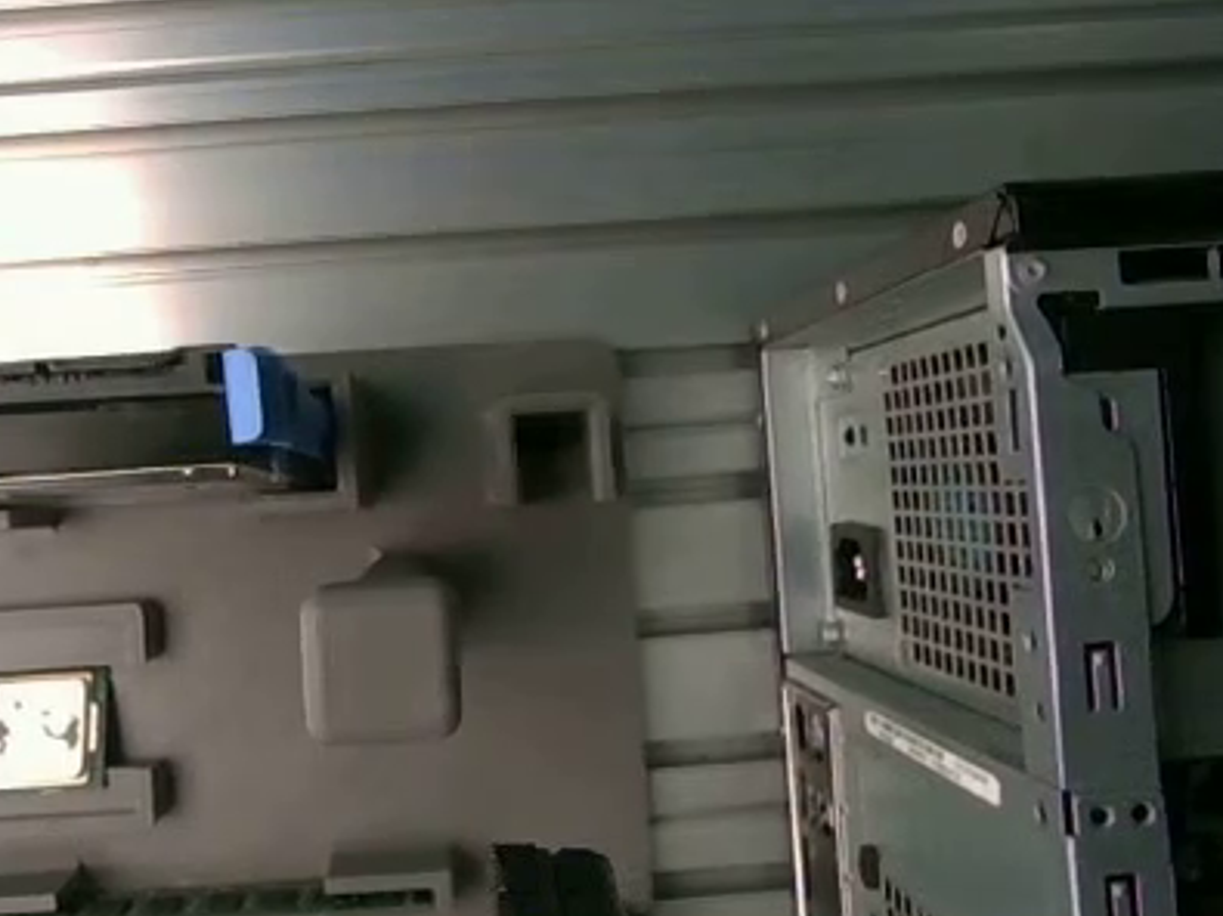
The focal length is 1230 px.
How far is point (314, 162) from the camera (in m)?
0.379
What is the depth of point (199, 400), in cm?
21.8
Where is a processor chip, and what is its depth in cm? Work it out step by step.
Location: (38, 719)
Edges: (40, 676), (40, 787)
Apparent size = 787 - 676 = 111 px
Real size ≈ 3.2 cm
Depth = focal length * real size / apparent size = 1230 * 3.2 / 111 = 35.5 cm
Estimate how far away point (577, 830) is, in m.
0.364
